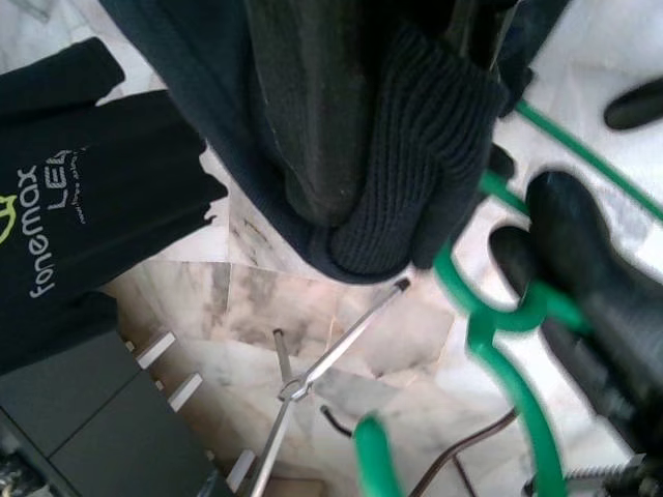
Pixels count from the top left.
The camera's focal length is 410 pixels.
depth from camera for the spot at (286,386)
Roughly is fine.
About 961 mm.
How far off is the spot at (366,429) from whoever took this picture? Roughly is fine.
About 117 mm.
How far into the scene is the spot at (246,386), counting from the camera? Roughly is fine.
About 1439 mm.
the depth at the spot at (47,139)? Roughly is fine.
About 552 mm.
